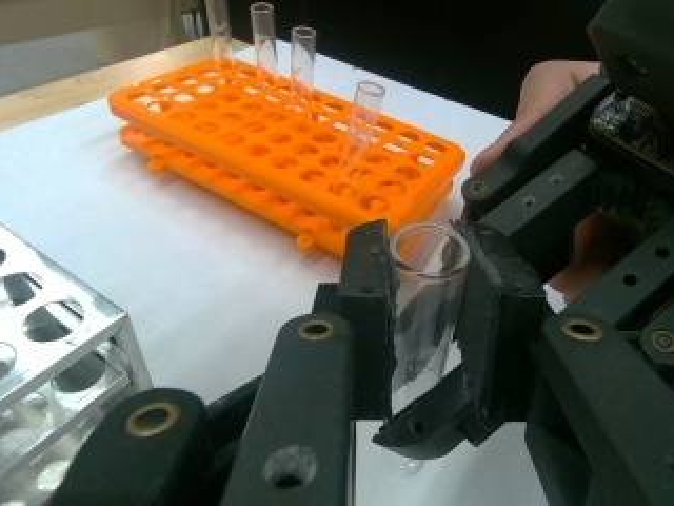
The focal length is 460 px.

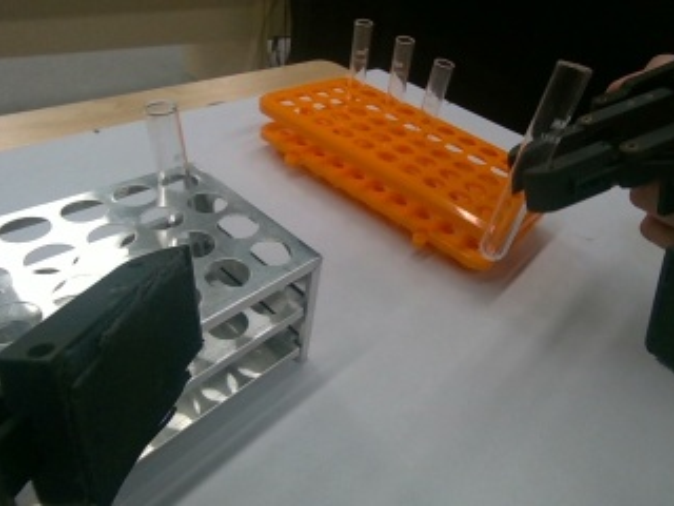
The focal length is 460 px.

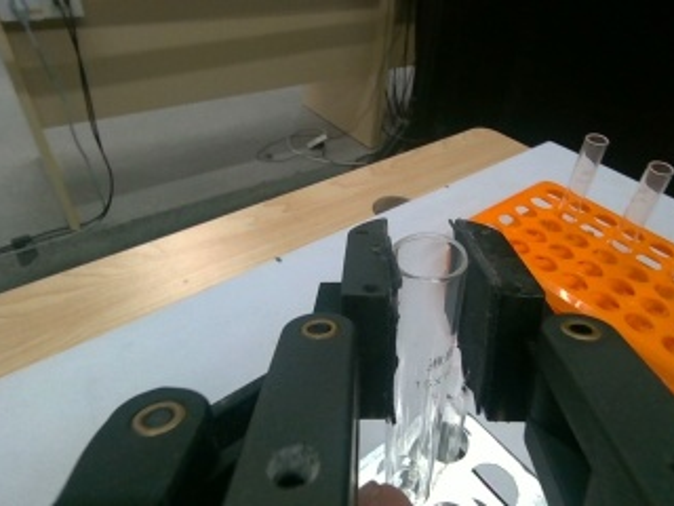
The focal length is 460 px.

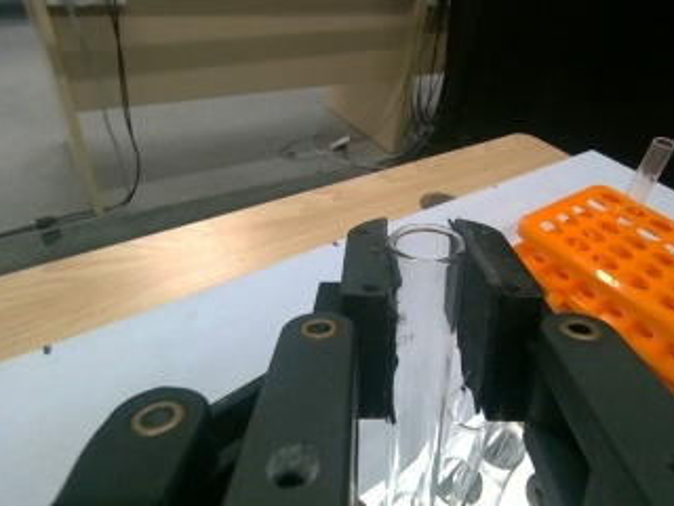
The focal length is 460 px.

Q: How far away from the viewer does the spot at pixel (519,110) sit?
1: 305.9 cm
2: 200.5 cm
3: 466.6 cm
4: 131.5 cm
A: 4
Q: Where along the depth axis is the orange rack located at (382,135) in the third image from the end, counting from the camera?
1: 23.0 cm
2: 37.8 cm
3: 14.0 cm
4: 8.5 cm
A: 2
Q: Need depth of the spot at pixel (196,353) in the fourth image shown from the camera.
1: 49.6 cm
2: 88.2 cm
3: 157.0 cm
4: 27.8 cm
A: 4
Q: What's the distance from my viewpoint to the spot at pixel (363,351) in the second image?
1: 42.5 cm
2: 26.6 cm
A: 2
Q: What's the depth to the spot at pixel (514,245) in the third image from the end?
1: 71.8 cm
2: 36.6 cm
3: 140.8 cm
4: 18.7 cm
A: 2
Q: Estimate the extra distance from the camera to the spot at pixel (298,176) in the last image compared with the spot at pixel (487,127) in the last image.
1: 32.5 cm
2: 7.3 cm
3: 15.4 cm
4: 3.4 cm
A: 1
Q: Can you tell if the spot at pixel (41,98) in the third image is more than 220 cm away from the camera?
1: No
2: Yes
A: 1
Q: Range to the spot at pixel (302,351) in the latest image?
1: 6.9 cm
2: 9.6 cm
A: 1
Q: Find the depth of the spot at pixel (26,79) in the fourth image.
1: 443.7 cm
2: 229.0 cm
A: 2
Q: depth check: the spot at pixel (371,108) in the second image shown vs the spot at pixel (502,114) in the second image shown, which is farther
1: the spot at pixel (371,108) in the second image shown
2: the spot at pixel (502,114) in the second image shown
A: 2
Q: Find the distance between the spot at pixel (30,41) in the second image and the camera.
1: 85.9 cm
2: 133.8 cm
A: 2
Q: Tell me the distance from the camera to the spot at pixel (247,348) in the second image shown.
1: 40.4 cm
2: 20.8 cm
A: 2
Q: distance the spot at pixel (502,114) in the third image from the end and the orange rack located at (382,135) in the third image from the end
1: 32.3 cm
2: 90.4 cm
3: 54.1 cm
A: 2
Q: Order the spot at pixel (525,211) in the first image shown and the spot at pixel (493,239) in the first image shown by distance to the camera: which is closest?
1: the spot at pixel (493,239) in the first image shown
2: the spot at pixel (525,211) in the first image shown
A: 1
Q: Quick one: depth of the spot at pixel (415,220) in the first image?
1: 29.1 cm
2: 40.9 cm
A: 1
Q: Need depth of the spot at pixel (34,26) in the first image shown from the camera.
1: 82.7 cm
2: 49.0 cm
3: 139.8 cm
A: 3
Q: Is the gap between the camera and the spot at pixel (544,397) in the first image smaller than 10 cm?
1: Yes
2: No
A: 1
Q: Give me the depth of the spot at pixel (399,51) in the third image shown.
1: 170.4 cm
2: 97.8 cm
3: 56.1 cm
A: 1
